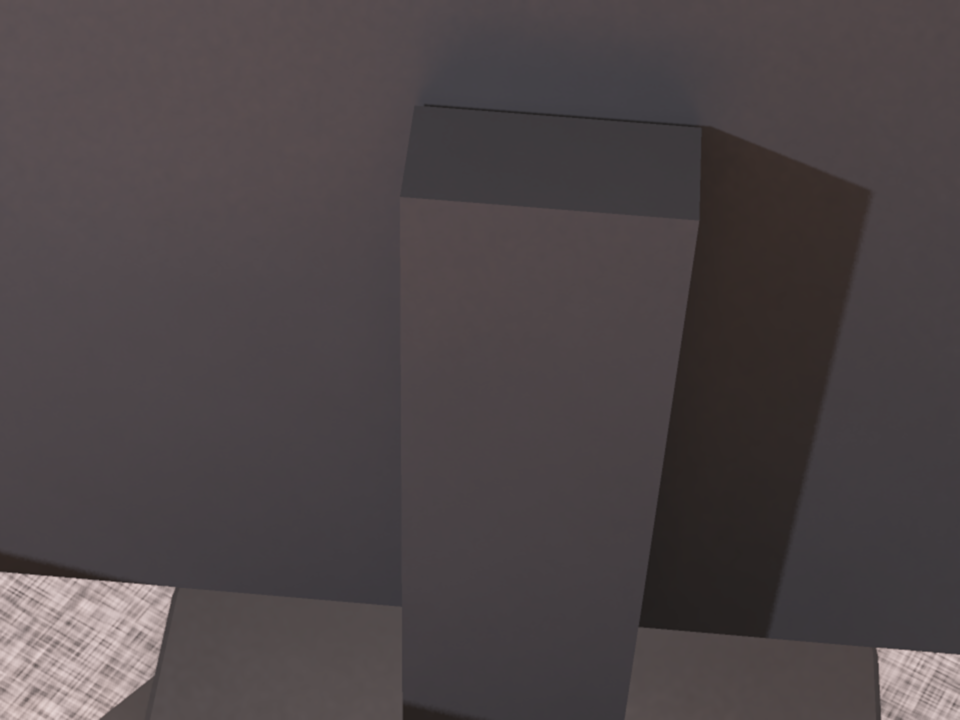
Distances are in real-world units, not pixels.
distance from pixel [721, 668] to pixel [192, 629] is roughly six inches
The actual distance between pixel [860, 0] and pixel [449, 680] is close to eight inches.
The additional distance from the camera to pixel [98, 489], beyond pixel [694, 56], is five inches.
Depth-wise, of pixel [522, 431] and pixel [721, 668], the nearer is pixel [522, 431].
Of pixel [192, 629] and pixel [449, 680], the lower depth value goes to pixel [449, 680].
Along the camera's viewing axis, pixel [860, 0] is fifteen inches out.
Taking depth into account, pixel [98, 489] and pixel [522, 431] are five inches apart.
